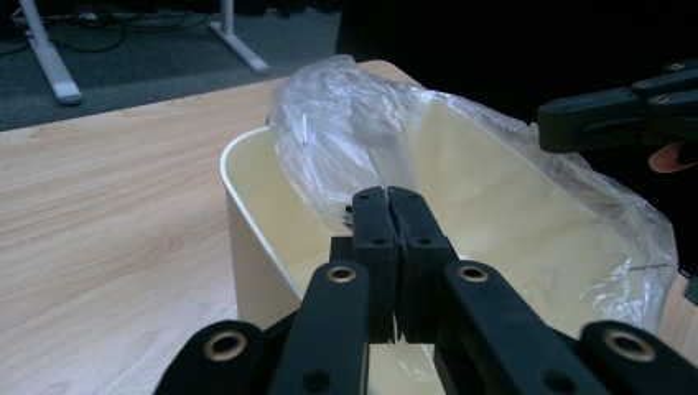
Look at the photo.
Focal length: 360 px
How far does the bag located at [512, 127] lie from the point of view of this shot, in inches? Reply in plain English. The bag located at [512, 127] lies at roughly 8.1 in from the camera.
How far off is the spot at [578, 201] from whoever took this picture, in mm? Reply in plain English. The spot at [578, 201] lies at roughly 192 mm from the camera.
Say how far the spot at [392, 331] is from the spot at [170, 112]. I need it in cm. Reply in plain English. In the real scene, the spot at [392, 331] and the spot at [170, 112] are separated by 37.3 cm, point to point.
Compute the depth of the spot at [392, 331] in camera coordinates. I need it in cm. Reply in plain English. The camera sees the spot at [392, 331] at a depth of 8.2 cm.
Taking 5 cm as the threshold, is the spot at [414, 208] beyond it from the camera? yes
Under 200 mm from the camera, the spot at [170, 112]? no
